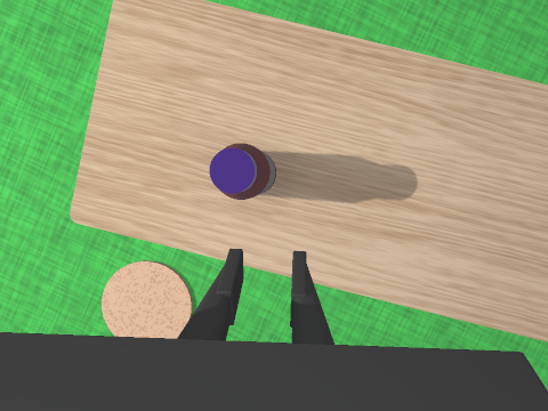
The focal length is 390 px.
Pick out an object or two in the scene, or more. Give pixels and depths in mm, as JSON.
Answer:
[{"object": "bottle", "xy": [242, 171], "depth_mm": 255}, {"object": "coaster", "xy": [146, 301], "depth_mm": 385}]

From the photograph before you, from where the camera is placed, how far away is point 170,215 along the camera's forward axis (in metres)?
0.38

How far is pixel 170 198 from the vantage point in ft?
1.24

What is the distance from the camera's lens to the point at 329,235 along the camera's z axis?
370mm

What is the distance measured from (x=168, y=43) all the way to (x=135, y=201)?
153mm

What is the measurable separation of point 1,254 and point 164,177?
0.18 metres

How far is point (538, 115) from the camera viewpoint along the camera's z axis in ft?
1.14

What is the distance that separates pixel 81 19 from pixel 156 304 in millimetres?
280

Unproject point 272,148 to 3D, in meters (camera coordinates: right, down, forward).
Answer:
(-0.001, -0.054, 0.368)

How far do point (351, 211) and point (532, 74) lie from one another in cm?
20.9

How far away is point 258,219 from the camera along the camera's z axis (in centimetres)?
37.4

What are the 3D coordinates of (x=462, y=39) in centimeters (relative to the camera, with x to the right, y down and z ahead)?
(17.4, -15.3, 34.8)

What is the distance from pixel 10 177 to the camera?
390 millimetres

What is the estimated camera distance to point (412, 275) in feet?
1.20

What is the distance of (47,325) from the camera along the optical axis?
399mm
